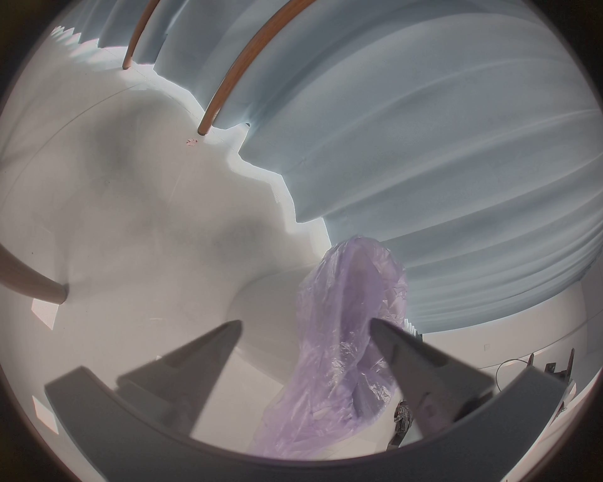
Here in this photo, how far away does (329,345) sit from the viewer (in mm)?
102

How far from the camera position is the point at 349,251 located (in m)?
0.149

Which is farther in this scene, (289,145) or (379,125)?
(289,145)

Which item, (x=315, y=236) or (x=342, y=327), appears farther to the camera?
(x=315, y=236)

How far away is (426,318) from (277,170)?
169.9 centimetres

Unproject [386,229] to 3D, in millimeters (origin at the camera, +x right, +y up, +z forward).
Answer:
(240, 35, 429)

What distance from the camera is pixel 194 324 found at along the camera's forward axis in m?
0.221

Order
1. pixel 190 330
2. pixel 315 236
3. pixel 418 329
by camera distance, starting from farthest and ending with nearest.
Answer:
pixel 418 329 → pixel 315 236 → pixel 190 330

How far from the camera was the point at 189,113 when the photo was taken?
0.293m

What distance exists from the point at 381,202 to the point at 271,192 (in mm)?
316

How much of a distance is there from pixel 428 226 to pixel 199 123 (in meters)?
0.652

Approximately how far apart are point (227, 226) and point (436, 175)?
0.520 m

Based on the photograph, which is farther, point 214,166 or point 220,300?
point 214,166

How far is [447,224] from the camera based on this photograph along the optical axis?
0.432 m

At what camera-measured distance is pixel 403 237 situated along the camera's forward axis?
0.535m

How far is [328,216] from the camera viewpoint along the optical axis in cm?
54.6

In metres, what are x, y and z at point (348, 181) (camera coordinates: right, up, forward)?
(0.106, 0.135, 0.343)

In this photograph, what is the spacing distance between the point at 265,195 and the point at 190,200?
0.200 meters

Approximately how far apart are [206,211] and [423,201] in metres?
0.511

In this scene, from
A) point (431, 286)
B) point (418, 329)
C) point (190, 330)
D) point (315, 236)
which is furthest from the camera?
point (418, 329)

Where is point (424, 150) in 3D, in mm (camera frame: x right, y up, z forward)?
(232, 173, 236)

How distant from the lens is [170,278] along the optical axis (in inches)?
8.43

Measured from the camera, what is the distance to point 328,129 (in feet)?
1.044
